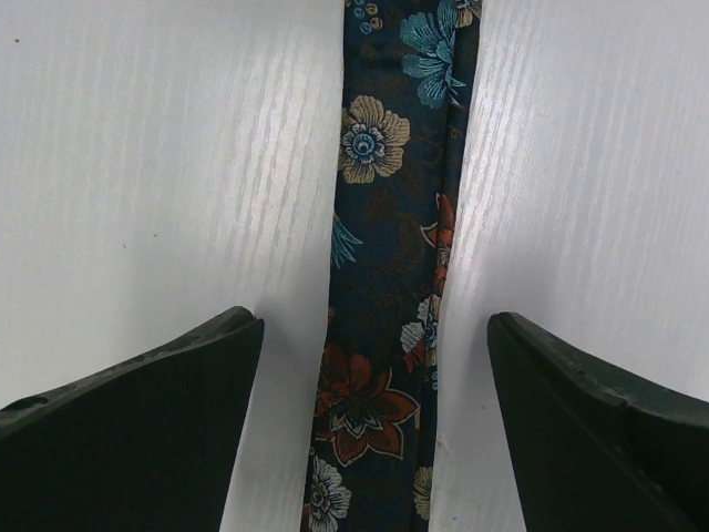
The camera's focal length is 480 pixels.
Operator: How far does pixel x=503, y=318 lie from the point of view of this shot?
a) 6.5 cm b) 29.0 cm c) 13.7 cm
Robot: c
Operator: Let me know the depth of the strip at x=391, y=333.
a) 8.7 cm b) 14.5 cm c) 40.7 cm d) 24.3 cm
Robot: b
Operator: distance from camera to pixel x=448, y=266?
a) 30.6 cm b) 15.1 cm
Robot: b
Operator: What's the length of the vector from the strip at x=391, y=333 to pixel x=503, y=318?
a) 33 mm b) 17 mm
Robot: a
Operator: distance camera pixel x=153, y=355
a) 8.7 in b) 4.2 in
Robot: b
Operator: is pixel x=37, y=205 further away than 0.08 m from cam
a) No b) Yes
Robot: b
